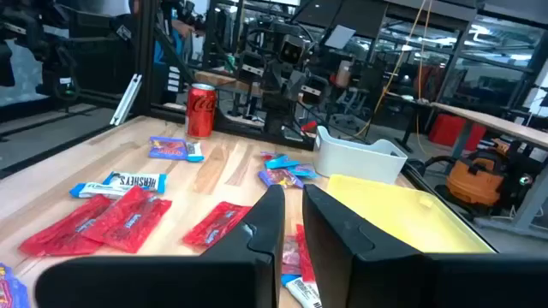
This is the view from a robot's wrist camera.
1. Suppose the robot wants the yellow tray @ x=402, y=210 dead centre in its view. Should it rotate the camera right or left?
Right.
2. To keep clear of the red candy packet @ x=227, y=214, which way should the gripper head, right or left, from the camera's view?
Right.
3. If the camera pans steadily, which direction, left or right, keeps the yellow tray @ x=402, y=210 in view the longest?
Right.
